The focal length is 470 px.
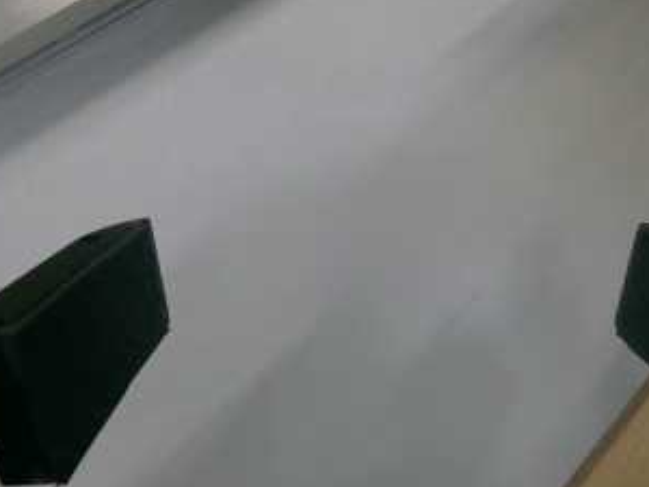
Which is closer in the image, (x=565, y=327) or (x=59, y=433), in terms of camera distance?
(x=59, y=433)

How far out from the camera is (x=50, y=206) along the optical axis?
171 mm

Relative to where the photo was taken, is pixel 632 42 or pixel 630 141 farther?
pixel 632 42

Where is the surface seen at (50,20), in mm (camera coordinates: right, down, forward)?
(-114, -93, 205)

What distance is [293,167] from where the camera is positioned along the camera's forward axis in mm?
164

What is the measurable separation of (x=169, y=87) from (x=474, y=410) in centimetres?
16.5

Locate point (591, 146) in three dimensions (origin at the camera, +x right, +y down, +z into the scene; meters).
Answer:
(0.089, -0.032, 0.150)

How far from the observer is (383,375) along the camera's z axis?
12.2 cm

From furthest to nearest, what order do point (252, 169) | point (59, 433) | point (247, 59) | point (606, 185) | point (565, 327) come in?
point (247, 59) > point (252, 169) > point (606, 185) > point (565, 327) > point (59, 433)

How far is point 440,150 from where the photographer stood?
0.519 feet

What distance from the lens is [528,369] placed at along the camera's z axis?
117mm

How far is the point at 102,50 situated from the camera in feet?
0.70

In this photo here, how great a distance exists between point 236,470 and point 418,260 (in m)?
0.07

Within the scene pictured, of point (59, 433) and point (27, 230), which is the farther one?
point (27, 230)

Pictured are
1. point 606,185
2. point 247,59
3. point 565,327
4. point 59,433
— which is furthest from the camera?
point 247,59

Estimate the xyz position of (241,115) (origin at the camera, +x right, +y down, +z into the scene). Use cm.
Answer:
(-3.1, -4.8, 18.1)

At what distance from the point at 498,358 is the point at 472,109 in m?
0.09

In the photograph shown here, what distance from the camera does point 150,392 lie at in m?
0.13

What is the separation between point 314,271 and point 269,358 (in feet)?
0.09

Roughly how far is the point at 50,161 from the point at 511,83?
174mm

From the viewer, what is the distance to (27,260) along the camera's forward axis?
0.526ft

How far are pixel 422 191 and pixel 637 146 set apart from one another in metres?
0.07

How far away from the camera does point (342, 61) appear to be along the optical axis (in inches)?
7.41
